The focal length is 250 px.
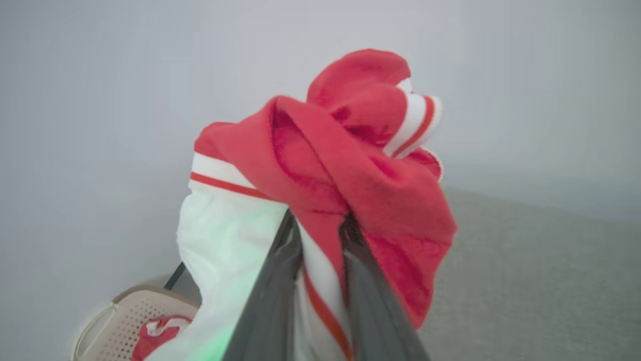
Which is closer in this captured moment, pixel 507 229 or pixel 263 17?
pixel 507 229

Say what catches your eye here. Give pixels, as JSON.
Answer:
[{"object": "beige perforated basket", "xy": [125, 311]}, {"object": "garment", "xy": [350, 165]}]

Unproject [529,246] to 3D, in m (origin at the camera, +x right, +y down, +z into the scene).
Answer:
(0.249, 0.086, 0.281)

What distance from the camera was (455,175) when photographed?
44.2 cm

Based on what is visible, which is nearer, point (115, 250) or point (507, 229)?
point (507, 229)

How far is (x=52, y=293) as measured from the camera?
0.423 metres

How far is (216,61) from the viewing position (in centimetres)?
42.9

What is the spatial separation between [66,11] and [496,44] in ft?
2.028

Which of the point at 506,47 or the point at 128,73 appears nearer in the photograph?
the point at 506,47

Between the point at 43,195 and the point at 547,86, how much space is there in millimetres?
784

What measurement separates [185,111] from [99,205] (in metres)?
0.257

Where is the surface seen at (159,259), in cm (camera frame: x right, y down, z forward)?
(-38.4, 20.5, 58.1)

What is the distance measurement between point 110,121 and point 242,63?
0.273 metres

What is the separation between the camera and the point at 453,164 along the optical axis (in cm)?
43.3

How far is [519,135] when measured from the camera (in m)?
0.359

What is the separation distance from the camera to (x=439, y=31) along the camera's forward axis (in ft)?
1.032

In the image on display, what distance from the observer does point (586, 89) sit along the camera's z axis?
0.947ft

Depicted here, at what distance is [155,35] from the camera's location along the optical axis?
42.2 cm
